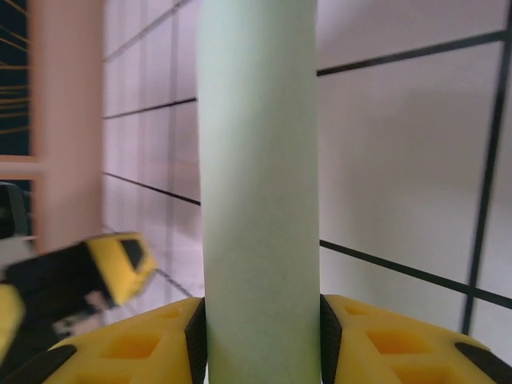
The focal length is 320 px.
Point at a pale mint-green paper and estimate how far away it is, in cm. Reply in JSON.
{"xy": [257, 43], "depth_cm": 6.9}
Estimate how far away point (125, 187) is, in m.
0.49
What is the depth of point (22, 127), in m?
0.54
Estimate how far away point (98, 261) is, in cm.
24.9
